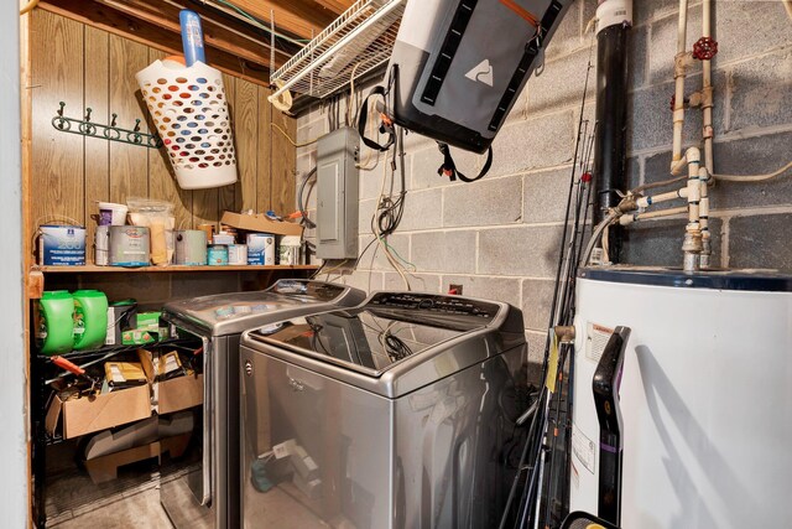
Operator: Order the white laundry basket located at x=191, y=122 and the black insulated pipe located at x=610, y=129 by distance to the camera: which is closest?
Robot: The nearer to the camera, of the white laundry basket located at x=191, y=122 and the black insulated pipe located at x=610, y=129, is the black insulated pipe.
Operator: teleop here, will the black insulated pipe located at x=610, y=129 fit between the pads at 0.2 m open? Reply YES or NO.
Robot: YES.
